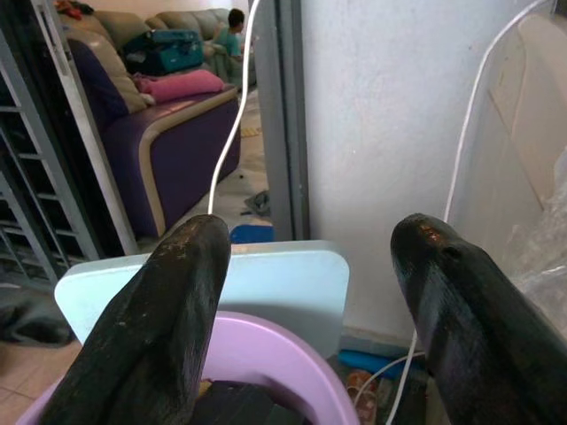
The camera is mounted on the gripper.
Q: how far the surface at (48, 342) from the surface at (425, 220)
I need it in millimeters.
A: 1243
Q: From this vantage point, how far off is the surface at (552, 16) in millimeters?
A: 385
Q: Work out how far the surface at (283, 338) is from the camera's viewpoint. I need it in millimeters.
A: 356
